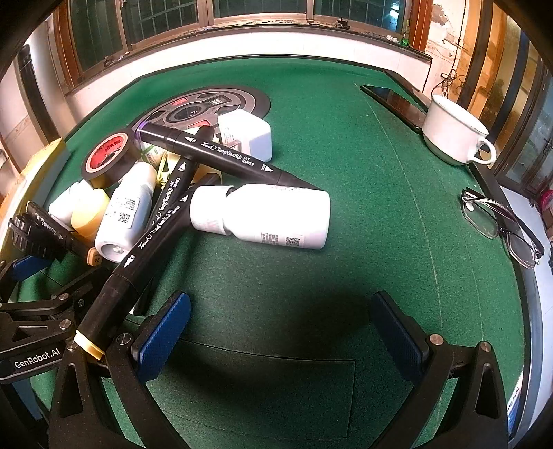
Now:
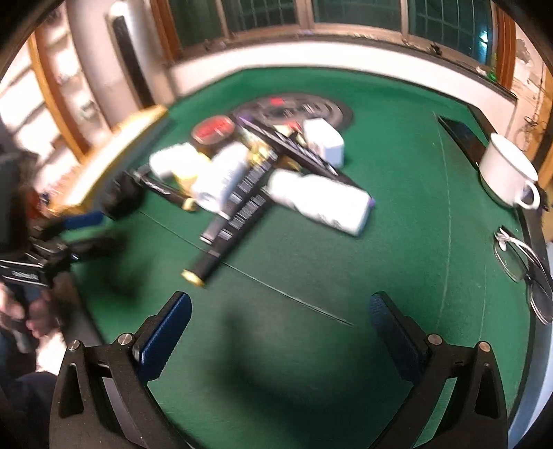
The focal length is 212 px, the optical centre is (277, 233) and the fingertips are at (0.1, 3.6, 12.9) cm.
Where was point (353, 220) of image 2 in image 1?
[315, 231]
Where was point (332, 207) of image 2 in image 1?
[283, 220]
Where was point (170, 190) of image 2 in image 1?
[71, 243]
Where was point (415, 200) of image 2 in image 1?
[369, 181]
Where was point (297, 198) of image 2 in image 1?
[230, 219]
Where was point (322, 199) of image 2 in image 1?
[267, 214]
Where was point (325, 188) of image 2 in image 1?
[266, 197]
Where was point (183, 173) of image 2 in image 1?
[79, 220]
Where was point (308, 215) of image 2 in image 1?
[249, 238]
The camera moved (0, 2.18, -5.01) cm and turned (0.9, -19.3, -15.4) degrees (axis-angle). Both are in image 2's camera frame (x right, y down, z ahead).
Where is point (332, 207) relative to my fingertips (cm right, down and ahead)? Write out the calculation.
In image 1: (283, 220)
Lens distortion: small
Corrected for the turn = (283, 220) rotated by (-0.9, 19.3, 15.4) degrees = (360, 235)
Shift in x = 360 - 332 = 28 px
Pixels from centre = 360 - 277 = 83 px
Depth = (focal length * move right - pixels from centre * move ahead) / shift = (212 * 0 - 83 * (-5.01)) / 28 = (0 - (-415.83)) / 28 = 415.83 / 28 = 14.9 cm
Right of the camera ~ 4.0 cm
Down from the camera ~ -1.9 cm
From the fingertips = (right, down, depth) - fingertips = (4.0, -1.9, 14.9) - (0.1, 3.6, 12.9) = (3.9, -5.5, 2.0) cm
Between the fingers? no
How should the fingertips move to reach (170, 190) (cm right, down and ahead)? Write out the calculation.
In image 1: (71, 243)
Lens distortion: too large to triangulate
Depth ~ 21.4 cm
Right of the camera ~ -12.0 cm
Down from the camera ~ -4.8 cm
From the fingertips = (right, down, depth) - fingertips = (-12.0, -4.8, 21.4) - (0.1, 3.6, 12.9) = (-12.1, -8.4, 8.5) cm
Between the fingers? no
